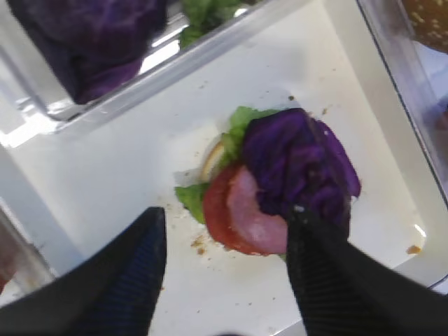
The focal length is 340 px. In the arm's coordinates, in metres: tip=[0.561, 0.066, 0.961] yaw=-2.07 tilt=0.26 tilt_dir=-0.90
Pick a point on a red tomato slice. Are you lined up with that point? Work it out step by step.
Red tomato slice: pixel (218, 220)
Where the gripper would land: (208, 174)
Error right in the picture: about 0.005 m
Error up in the picture: about -0.026 m
Picture right, in the arm's axes = (cos(yaw), sin(yaw)) = (cos(-2.07), sin(-2.07)) = (-0.479, -0.878)
Picture up, in the arm's axes = (-sin(yaw), cos(yaw)) = (0.878, -0.479)
Move = error right * picture right + error up * picture up = 0.005 * (-0.479, -0.878) + (-0.026) * (0.878, -0.479) = (-0.025, 0.008) m
New position = tip + move = (0.561, 0.066) + (-0.025, 0.008) = (0.536, 0.074) m
Length of the move = sqrt((-0.025)^2 + 0.008^2) = 0.026 m
Lined up (within 0.02 m)? 0.026 >= 0.02, so no
